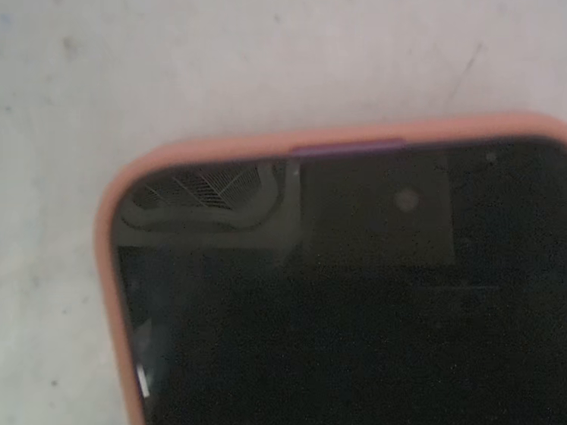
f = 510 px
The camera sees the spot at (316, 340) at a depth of 7.3 cm.
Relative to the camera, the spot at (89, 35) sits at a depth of 7.5 cm.
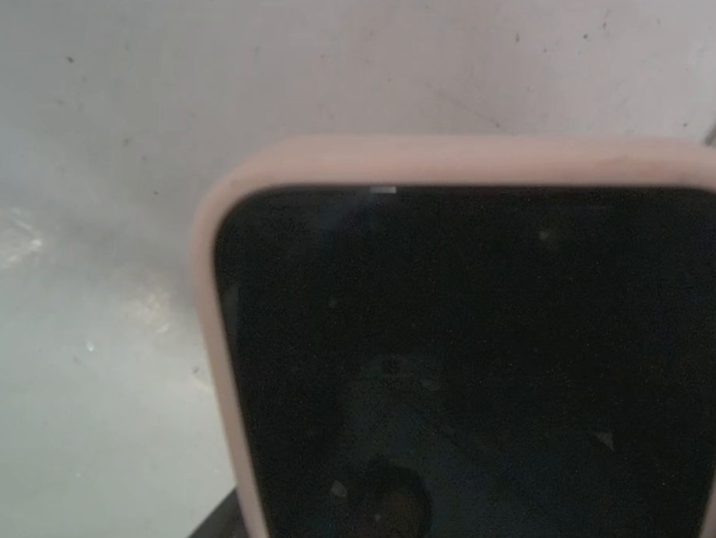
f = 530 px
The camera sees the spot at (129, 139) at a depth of 11.0 cm.
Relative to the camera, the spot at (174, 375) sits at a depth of 13.1 cm.
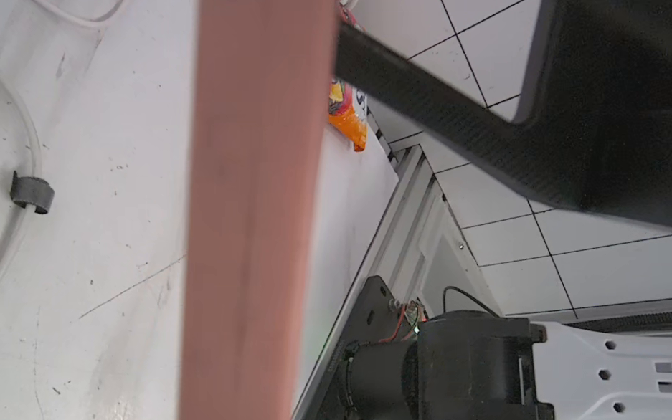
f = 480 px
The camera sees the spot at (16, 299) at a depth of 21.6 cm.
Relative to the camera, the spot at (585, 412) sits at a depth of 32.1 cm.
